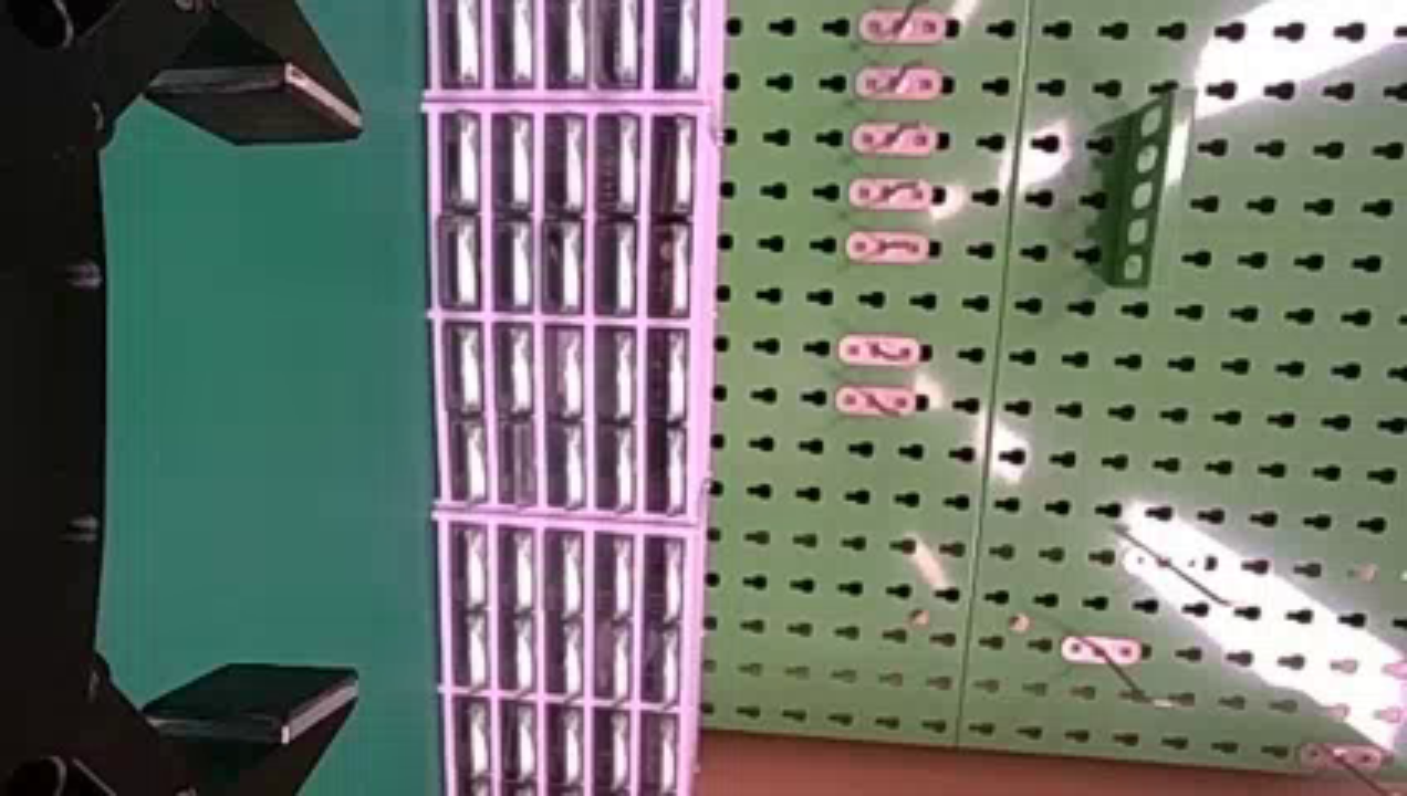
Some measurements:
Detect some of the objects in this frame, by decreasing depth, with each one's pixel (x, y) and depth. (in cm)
pink pegboard hook: [1110, 651], 72.8 cm
pink pegboard hook: [1312, 754], 72.7 cm
green pegboard: [983, 492], 71.6 cm
pink pegboard hook: [854, 399], 70.9 cm
pink pegboard hook: [854, 349], 70.1 cm
pink pegboard hook: [861, 247], 68.7 cm
pink pegboard hook: [864, 194], 67.9 cm
pink pegboard hook: [917, 140], 66.7 cm
pink pegboard hook: [900, 81], 66.1 cm
green tool holder: [1139, 157], 61.9 cm
pink storage rack: [572, 147], 54.3 cm
green pegboard: [270, 446], 44.5 cm

